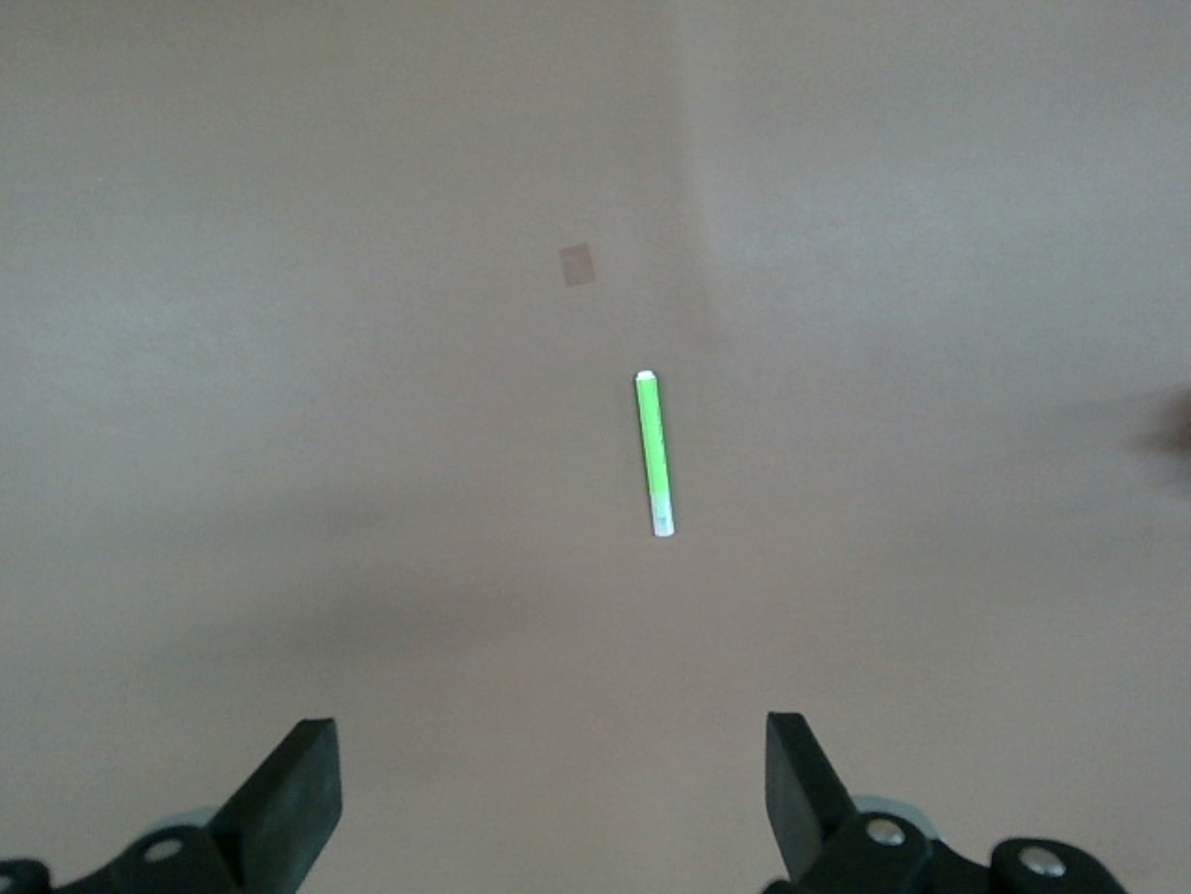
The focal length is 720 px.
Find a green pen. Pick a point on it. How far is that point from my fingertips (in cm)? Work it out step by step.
Where the fingertips would meet: at (556, 728), depth ≈ 16.4 cm
Green pen: at (646, 382), depth ≈ 56.7 cm
Ahead = object depth − fingertip depth = 56.7 − 16.4 = 40.3 cm
Right of the fingertips ≈ 4.6 cm
Down from the fingertips ≈ -11.9 cm
Distance = √(ahead² + right² + down²) = √(40.3² + 4.6² + (-11.9)²) = 42.3 cm
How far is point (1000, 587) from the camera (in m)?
0.60
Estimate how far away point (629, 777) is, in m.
0.62
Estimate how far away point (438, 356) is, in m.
0.57
